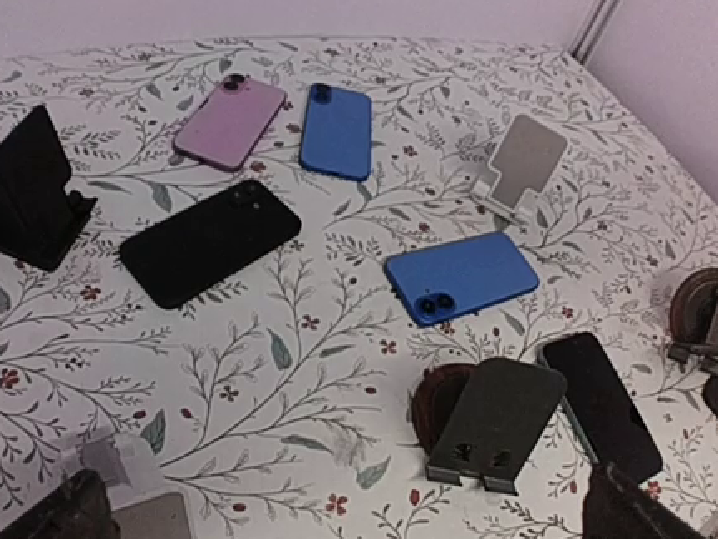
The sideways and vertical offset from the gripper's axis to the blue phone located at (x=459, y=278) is 0.10 meters to the right and 0.17 meters down.
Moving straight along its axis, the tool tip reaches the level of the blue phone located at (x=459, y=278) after 0.36 meters.
